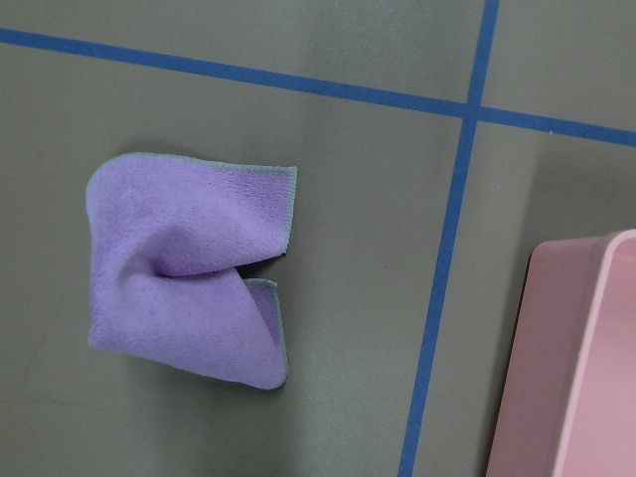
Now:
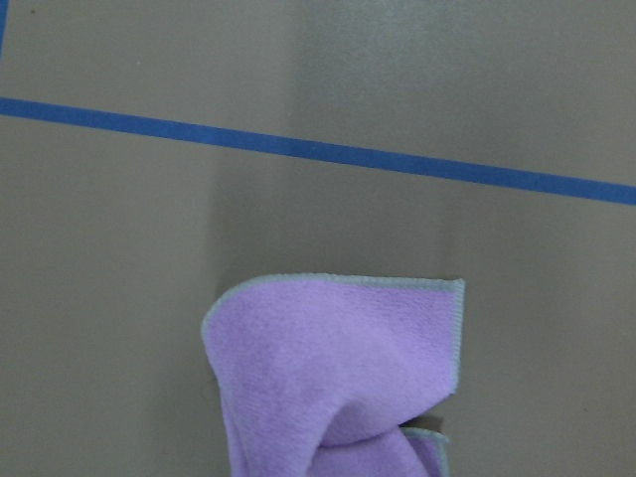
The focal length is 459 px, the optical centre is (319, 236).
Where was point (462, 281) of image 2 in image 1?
[295, 168]
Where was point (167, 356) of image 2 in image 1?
[70, 225]
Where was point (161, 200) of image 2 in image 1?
[66, 102]
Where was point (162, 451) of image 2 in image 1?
[65, 299]
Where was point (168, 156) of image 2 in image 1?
[72, 68]
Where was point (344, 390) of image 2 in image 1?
[169, 215]
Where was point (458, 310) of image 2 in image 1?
[291, 190]
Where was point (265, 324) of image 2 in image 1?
[123, 176]
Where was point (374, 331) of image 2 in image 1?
[220, 199]
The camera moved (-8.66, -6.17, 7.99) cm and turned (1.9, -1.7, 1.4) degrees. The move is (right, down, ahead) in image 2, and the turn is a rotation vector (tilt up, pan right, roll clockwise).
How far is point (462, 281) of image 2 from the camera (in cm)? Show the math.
Match in image 1: (295, 168)
Lens distortion: small
With the camera's turn undone = (295, 168) rotated by (-1.9, 1.7, -1.4) degrees = (307, 184)
Disparity in x = 307 - 462 = -155 px
Pixels from centre = 307 - 319 = -12 px
Depth = (focal length · move right - pixels from centre · move ahead) / disparity = (459 · (-8.66) - (-12) · 7.99) / (-155) = (-3974.94 - (-95.88)) / (-155) = -3879.06 / (-155) = 25.0 cm
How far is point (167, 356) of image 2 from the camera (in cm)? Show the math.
Match in image 1: (70, 225)
Lens distortion: small
With the camera's turn undone = (70, 225) rotated by (-1.9, 1.7, -1.4) degrees = (87, 246)
Disparity in y = 246 - 356 = -110 px
Pixels from centre = 246 - 236 = 10 px
Depth = (focal length · move down - pixels from centre · move ahead) / disparity = (459 · (-6.17) - 10 · 7.99) / (-110) = (-2832.03 - 79.9) / (-110) = -2911.93 / (-110) = 26.5 cm
